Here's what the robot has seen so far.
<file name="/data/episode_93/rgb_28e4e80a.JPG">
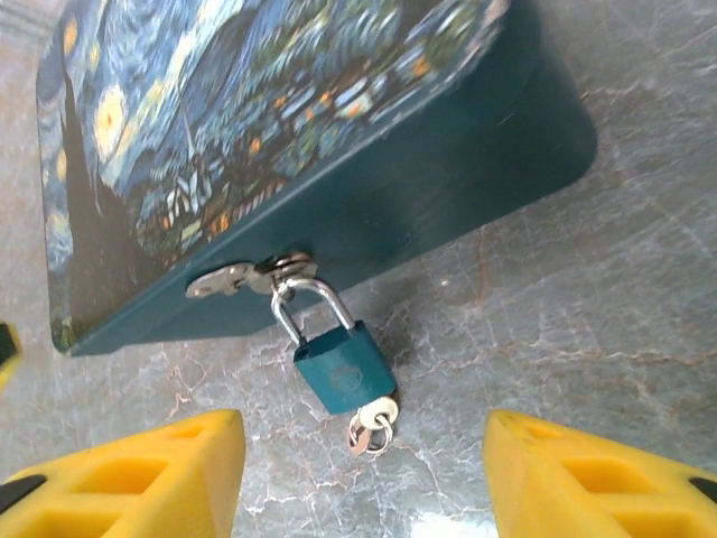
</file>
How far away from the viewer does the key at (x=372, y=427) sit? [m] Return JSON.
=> {"estimate_m": 0.151}
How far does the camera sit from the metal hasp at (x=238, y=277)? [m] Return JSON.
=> {"estimate_m": 0.108}
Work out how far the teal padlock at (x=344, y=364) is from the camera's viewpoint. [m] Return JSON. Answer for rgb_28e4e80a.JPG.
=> {"estimate_m": 0.132}
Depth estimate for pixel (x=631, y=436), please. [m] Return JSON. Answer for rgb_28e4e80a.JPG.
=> {"estimate_m": 0.108}
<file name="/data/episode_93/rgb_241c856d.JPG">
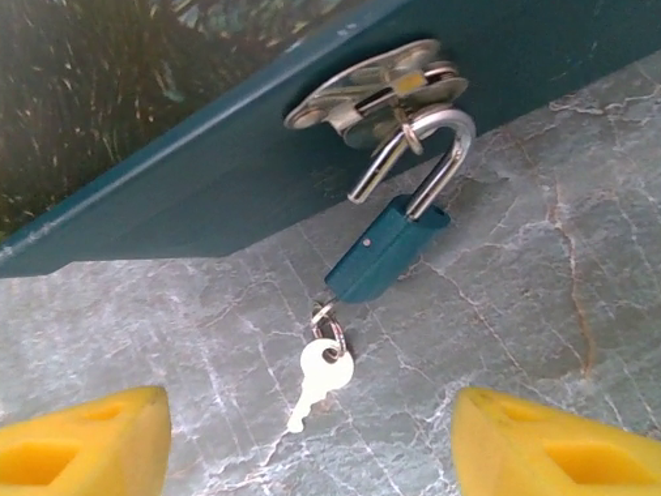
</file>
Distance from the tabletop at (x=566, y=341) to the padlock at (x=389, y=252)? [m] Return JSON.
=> {"estimate_m": 0.045}
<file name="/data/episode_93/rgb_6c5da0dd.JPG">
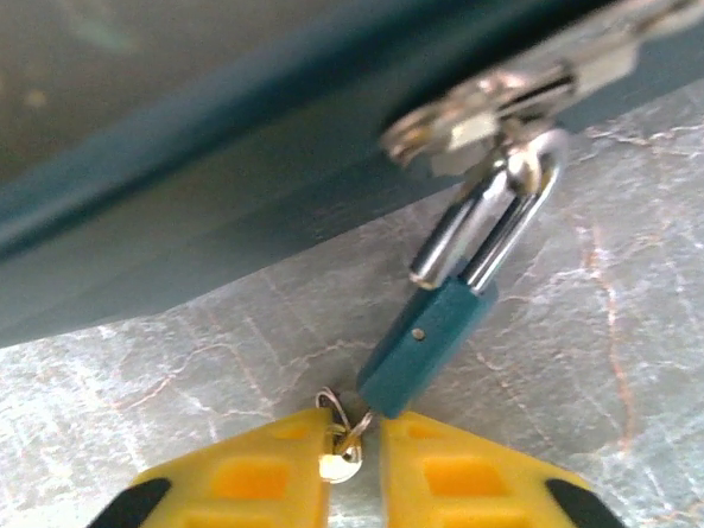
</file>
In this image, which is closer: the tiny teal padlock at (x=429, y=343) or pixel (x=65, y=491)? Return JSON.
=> {"estimate": "tiny teal padlock at (x=429, y=343)"}
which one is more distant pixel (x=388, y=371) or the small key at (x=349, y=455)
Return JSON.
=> {"estimate": "small key at (x=349, y=455)"}
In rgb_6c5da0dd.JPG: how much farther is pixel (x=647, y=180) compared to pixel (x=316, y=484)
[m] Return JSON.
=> {"estimate_m": 0.020}
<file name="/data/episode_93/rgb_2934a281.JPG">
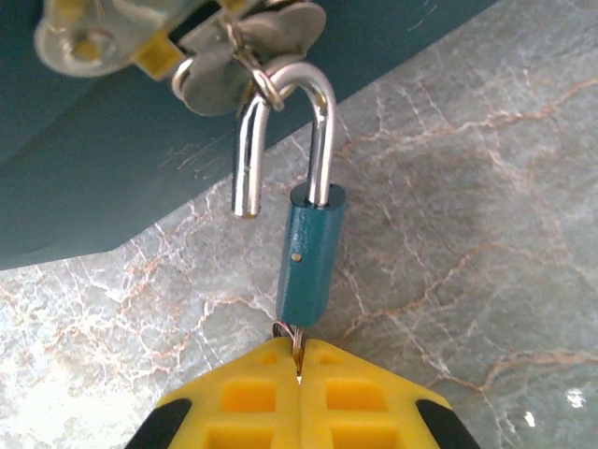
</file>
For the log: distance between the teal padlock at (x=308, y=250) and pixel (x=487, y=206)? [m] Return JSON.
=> {"estimate_m": 0.042}
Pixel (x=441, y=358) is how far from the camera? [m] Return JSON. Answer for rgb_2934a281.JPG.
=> {"estimate_m": 0.087}
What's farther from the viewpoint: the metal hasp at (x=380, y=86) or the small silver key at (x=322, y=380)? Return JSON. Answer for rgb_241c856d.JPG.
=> {"estimate": "small silver key"}
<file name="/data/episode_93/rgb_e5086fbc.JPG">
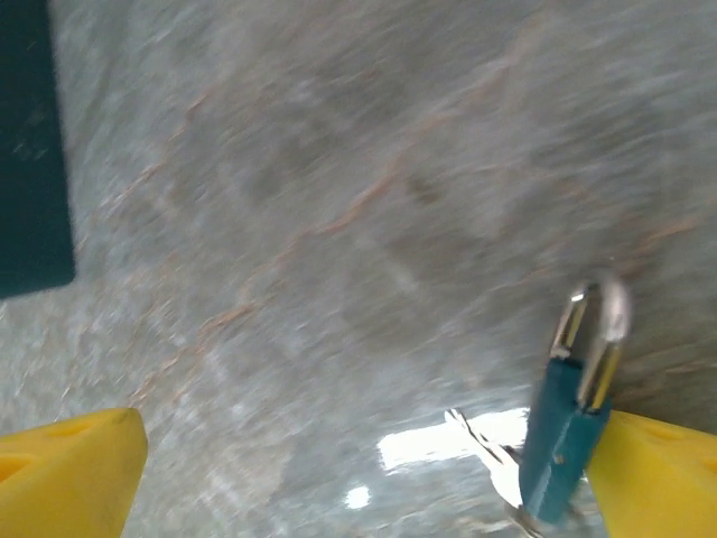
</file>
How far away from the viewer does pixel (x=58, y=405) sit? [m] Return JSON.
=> {"estimate_m": 0.202}
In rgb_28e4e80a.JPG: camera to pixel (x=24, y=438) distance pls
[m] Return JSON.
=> {"estimate_m": 0.390}
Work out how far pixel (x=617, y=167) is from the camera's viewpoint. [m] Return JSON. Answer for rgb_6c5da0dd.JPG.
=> {"estimate_m": 0.086}
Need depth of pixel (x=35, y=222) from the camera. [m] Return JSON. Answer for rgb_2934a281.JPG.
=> {"estimate_m": 0.076}
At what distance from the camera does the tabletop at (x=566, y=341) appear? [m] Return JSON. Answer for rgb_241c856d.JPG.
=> {"estimate_m": 0.116}
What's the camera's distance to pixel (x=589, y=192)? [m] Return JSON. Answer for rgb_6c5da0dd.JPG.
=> {"estimate_m": 0.087}
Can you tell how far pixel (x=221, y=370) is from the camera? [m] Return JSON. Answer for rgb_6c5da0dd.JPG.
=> {"estimate_m": 0.103}
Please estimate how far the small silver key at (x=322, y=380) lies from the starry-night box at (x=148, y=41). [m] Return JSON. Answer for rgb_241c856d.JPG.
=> {"estimate_m": 0.100}
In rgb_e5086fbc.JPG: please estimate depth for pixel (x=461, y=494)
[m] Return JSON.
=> {"estimate_m": 0.117}
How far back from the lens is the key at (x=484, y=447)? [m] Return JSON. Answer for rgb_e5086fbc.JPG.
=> {"estimate_m": 0.111}
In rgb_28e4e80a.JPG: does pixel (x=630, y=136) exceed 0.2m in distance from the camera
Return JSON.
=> {"estimate": false}
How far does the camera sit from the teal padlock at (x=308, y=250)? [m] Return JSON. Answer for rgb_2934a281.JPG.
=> {"estimate_m": 0.077}
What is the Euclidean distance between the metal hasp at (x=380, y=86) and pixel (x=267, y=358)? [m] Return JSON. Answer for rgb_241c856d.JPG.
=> {"estimate_m": 0.100}
